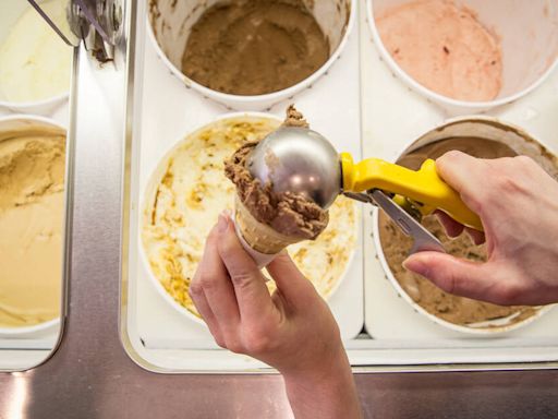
What's nearer the camera in this picture, the round ice cream tub at pixel [150, 201] or the ice cream scoop at pixel [343, 175]?
The ice cream scoop
From where this photo was taken, how far away is the metal lever at pixel [401, 220] (cm)? Don't use digits.
Forty-seven centimetres
Pick the farther one: the surface at [510, 57] or the waffle cone at pixel [259, 232].
The surface at [510, 57]
